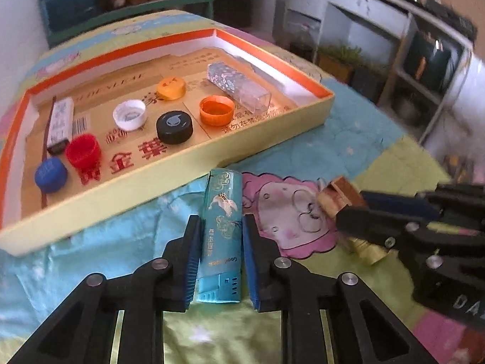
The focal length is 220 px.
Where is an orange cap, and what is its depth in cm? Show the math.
Location: (216, 108)
Edges: (199, 111), (233, 111)
Size in pixels = 233 − 199 = 34 px
Real size ≈ 3.1 cm
Distance from the camera = focal length × real size ÷ size in pixels = 220 × 3.1 ÷ 34 = 20.1 cm
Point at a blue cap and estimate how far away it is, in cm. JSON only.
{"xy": [50, 175], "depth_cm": 13.3}
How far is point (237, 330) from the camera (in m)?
0.091
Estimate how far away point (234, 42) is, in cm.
27.4
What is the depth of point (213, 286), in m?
0.100
